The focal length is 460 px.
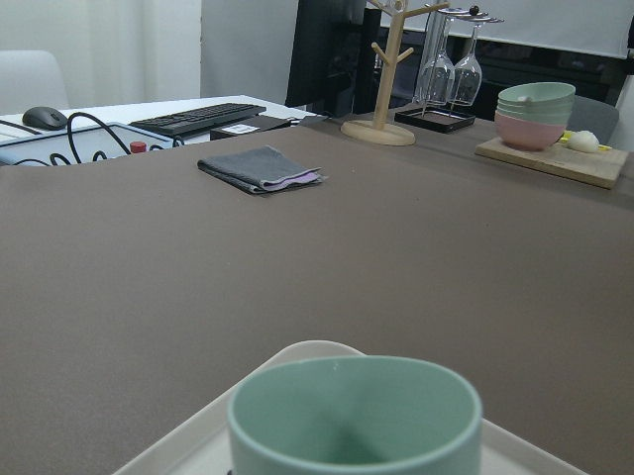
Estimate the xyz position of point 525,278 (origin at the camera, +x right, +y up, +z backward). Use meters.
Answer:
(0.197, -0.036, -0.437)

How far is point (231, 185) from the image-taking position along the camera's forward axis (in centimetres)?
56.6

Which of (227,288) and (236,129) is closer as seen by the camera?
(227,288)

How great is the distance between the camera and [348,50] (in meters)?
1.12

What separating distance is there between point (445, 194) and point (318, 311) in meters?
0.36

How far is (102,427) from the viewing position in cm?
23.2

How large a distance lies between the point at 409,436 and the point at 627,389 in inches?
9.15

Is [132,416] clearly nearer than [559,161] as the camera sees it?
Yes

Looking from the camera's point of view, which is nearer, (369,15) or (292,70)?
(292,70)

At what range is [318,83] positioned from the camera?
1.03 meters

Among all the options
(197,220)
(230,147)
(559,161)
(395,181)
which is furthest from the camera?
(559,161)

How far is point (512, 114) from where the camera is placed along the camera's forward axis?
0.85 metres

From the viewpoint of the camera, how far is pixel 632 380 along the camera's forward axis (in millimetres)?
317

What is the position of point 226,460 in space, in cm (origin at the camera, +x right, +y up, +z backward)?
(-4.4, -10.7, -22.3)

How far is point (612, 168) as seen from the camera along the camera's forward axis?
83.5 cm

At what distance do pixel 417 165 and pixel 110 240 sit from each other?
50.2cm

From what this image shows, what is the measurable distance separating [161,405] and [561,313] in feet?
1.05

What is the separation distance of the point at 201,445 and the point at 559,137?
34.10 inches

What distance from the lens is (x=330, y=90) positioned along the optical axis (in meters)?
1.11

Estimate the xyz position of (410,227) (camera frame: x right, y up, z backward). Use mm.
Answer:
(104, 15, -515)

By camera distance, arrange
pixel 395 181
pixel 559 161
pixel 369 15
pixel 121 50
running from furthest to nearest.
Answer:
pixel 121 50, pixel 369 15, pixel 559 161, pixel 395 181

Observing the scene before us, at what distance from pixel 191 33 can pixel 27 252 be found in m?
2.12

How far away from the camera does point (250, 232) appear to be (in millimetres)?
454
